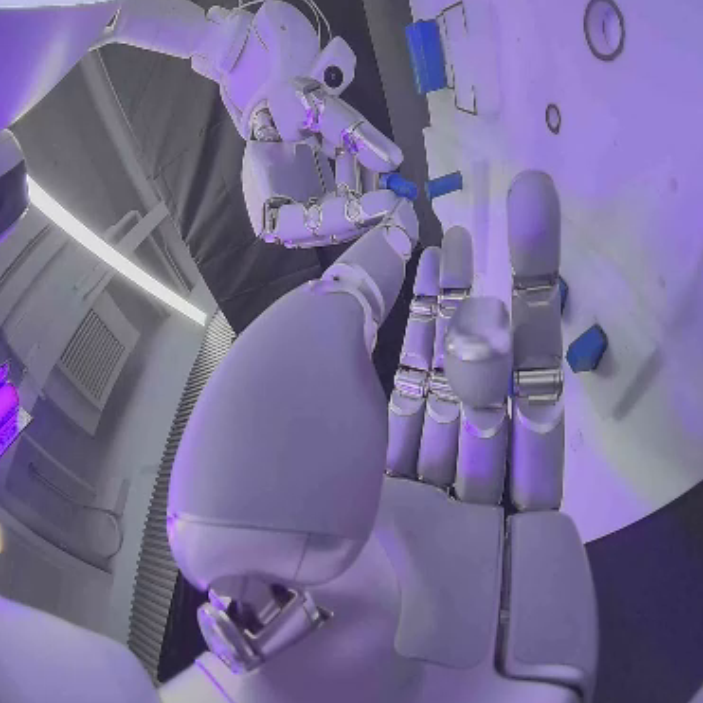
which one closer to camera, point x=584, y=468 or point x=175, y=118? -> Point x=584, y=468
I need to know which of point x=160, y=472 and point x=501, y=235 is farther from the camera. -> Point x=160, y=472
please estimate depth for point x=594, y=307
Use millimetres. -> 102 mm
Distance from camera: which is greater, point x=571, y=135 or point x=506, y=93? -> Point x=506, y=93
